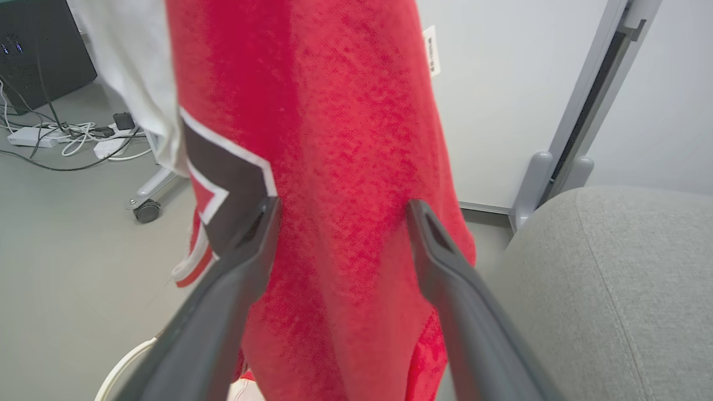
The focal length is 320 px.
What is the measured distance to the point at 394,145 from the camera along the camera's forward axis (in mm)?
111

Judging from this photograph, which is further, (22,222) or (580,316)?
(22,222)

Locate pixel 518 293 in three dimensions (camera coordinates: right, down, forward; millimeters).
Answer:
(208, 120, 411)

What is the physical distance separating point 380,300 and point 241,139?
0.078m

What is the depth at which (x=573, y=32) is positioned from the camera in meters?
0.517

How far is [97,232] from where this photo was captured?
78.9 cm

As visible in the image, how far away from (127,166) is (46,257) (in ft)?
1.329

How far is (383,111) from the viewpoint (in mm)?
106

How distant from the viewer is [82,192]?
91.3 centimetres

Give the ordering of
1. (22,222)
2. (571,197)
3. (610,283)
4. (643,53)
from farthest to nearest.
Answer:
(22,222), (643,53), (571,197), (610,283)

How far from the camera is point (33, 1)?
1312mm

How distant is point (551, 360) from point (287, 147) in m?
0.330

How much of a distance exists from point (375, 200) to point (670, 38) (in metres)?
0.682

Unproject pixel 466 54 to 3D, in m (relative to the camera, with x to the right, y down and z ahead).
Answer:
(0.202, -0.270, 0.574)

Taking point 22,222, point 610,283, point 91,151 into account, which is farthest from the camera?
point 91,151

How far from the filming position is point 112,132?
116.3 centimetres

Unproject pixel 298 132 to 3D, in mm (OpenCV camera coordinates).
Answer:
(-19, -22, 103)

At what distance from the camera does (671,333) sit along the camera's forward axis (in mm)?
238

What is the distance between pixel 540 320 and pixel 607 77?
1.568 feet

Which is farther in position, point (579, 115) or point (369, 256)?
point (579, 115)

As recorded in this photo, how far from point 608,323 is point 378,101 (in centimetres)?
29.7

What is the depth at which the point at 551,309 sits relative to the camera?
0.327 meters

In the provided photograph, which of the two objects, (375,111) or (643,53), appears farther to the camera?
(643,53)
